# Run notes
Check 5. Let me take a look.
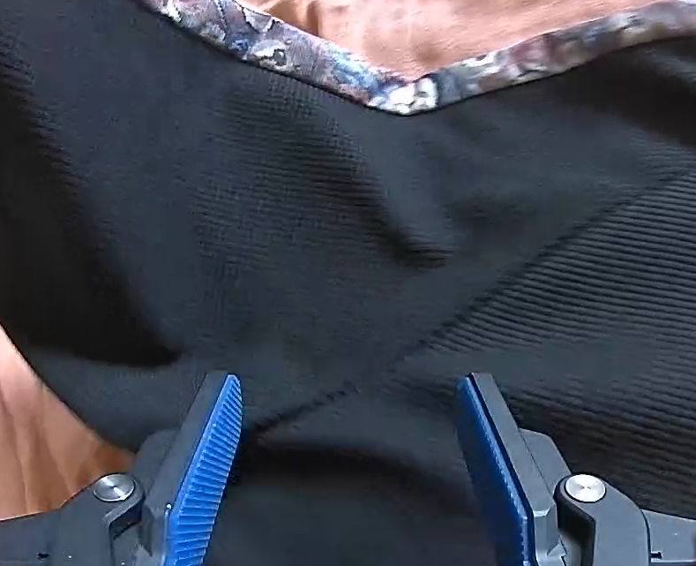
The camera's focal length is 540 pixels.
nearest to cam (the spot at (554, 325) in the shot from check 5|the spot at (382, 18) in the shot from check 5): spot at (554, 325) in the shot from check 5
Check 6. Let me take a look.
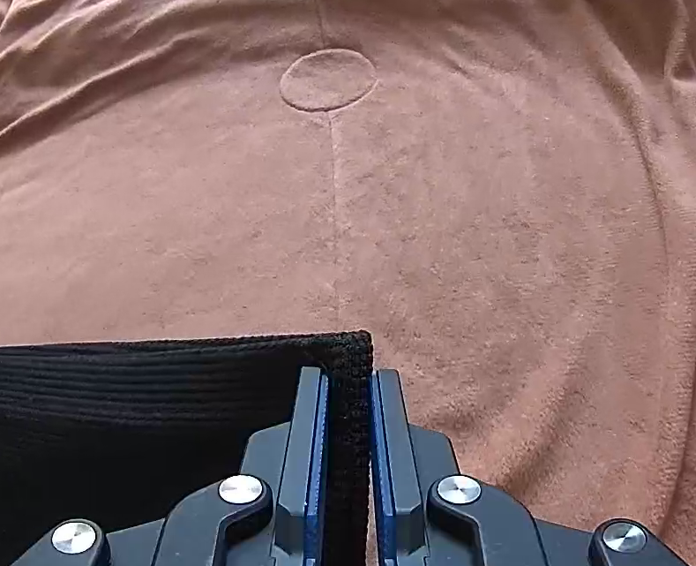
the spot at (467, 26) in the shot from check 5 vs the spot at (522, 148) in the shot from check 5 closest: spot at (522, 148) in the shot from check 5
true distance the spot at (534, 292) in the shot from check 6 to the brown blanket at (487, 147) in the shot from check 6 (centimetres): 7.8
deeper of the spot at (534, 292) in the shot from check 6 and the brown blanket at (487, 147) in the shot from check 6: brown blanket at (487, 147) in the shot from check 6
